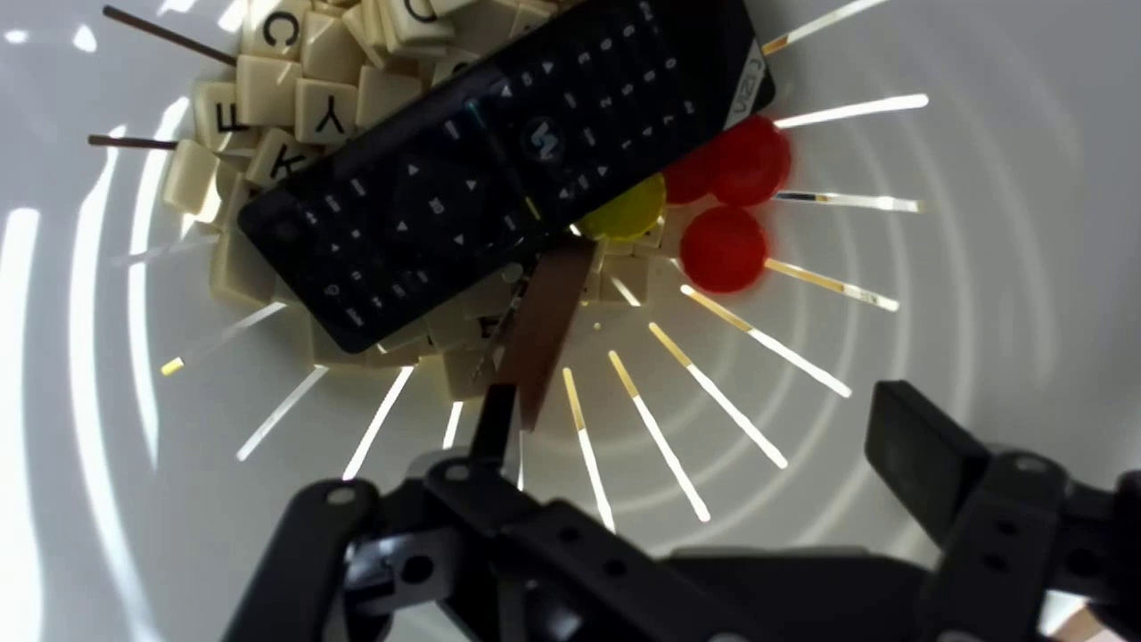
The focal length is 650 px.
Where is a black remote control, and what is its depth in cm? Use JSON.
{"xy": [428, 200], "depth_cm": 19.2}
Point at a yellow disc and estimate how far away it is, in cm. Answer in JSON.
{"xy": [630, 210], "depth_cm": 22.5}
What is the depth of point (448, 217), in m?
0.20
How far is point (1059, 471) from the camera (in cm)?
11.4
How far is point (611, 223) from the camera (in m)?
0.23
